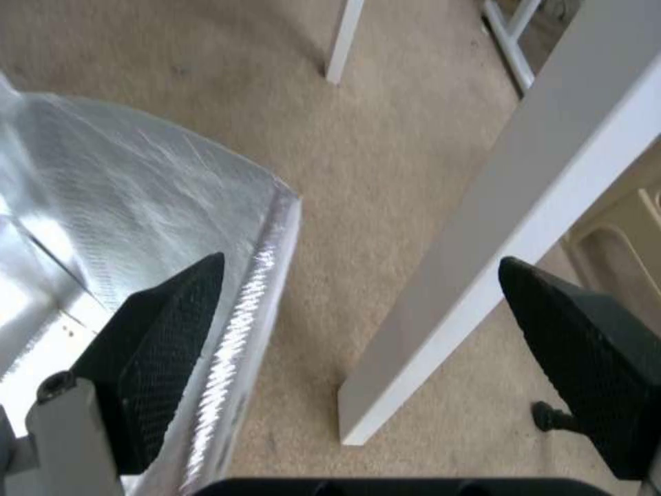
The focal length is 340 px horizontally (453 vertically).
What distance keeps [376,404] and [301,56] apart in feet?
2.415

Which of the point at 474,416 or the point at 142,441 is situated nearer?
the point at 142,441

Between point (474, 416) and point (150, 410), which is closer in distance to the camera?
point (150, 410)

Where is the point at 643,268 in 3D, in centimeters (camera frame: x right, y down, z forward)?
(61.2, 2.9, 64.8)

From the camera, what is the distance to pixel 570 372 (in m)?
0.088

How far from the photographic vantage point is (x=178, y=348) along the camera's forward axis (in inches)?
3.43

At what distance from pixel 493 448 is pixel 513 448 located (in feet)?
0.109

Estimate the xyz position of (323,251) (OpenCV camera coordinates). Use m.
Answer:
(-0.013, 0.004, 0.567)

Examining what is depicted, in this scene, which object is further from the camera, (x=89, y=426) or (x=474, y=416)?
(x=474, y=416)

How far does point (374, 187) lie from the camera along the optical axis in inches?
27.39

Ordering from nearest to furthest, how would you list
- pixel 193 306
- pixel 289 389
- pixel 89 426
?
pixel 89 426, pixel 193 306, pixel 289 389

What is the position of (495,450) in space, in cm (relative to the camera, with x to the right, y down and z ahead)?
(22.7, 21.0, 45.8)

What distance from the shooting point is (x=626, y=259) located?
0.684m

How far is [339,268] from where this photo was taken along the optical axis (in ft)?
1.828

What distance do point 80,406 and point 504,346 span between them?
0.617 meters

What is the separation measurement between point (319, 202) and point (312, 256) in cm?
10.3

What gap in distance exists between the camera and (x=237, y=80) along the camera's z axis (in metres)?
0.751

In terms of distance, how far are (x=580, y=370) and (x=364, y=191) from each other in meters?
0.604

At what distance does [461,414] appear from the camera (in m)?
0.476

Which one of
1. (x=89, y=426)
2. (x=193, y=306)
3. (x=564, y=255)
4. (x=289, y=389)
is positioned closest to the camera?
(x=89, y=426)

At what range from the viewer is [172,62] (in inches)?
28.29

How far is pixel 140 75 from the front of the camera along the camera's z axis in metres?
0.668

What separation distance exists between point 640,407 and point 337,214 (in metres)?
0.561
